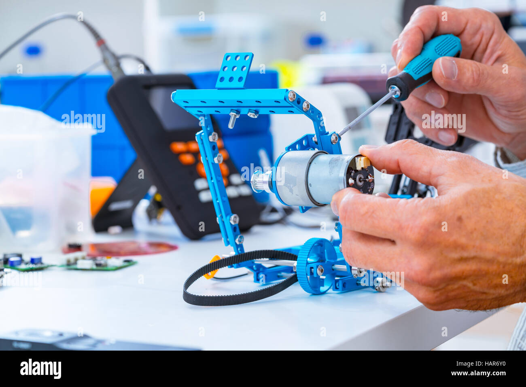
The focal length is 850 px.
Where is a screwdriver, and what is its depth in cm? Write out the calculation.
Pixel: (414, 72)
Opposite edges: (340, 136), (457, 37)
Apparent size = sqrt((457 - 340)**2 + (136 - 37)**2) = 153 px
True size ~ 11.7 cm
Distance from the camera = focal length * true size / apparent size = 850 * 11.7 / 153 = 65.0 cm
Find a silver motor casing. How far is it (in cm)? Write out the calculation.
Pixel: (310, 176)
Opposite edges: (275, 184), (348, 168)
Apparent size = sqrt((348 - 275)**2 + (184 - 168)**2) = 75 px
True size ~ 4.6 cm
Distance from the camera = focal length * true size / apparent size = 850 * 4.6 / 75 = 52.1 cm
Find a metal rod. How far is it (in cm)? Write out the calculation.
Pixel: (294, 262)
Opposite edges: (254, 260), (346, 269)
Apparent size = sqrt((346 - 254)**2 + (269 - 260)**2) = 92 px
True size ~ 6.7 cm
Distance from the camera = focal length * true size / apparent size = 850 * 6.7 / 92 = 61.9 cm
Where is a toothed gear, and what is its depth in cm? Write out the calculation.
Pixel: (319, 258)
Opposite edges: (313, 294), (318, 237)
Apparent size = sqrt((318 - 313)**2 + (294 - 237)**2) = 57 px
True size ~ 3.9 cm
Distance from the camera = focal length * true size / apparent size = 850 * 3.9 / 57 = 58.2 cm
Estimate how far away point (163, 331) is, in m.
0.514
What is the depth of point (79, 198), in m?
0.749
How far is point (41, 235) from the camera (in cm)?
72.3
